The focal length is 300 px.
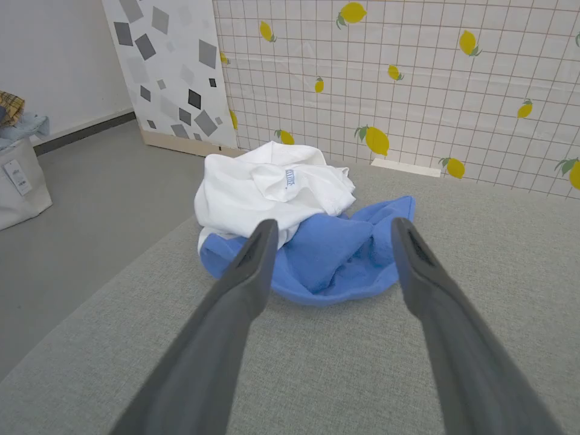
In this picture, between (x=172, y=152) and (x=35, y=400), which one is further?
(x=172, y=152)

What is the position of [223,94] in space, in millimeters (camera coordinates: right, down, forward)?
(-248, -463, 1120)

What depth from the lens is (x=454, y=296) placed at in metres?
0.069

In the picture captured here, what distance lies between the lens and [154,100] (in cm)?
130.3

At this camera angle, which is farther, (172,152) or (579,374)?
(172,152)

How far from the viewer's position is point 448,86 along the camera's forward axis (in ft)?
2.497

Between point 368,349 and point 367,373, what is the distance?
18mm

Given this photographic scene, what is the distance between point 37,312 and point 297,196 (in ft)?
2.792

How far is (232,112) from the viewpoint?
1151 millimetres

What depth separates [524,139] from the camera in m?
0.738

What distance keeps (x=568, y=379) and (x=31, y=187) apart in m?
1.386

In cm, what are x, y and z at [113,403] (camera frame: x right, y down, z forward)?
(-12.0, 12.7, 21.4)

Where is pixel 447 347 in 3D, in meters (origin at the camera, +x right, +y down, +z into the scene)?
(0.034, 0.028, 0.062)

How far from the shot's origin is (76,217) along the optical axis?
1100 mm

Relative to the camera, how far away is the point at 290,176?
11.23 inches

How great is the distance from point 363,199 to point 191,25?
993 mm

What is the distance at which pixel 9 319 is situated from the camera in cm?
77.0

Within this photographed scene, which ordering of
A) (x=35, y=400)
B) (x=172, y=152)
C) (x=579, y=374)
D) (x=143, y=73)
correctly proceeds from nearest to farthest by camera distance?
(x=579, y=374) < (x=35, y=400) < (x=143, y=73) < (x=172, y=152)

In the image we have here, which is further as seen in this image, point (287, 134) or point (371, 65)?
point (287, 134)

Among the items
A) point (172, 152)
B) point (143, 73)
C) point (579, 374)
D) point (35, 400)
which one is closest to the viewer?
point (579, 374)

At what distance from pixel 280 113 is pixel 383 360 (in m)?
0.982

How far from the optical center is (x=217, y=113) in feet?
3.907

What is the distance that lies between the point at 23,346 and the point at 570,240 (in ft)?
3.364
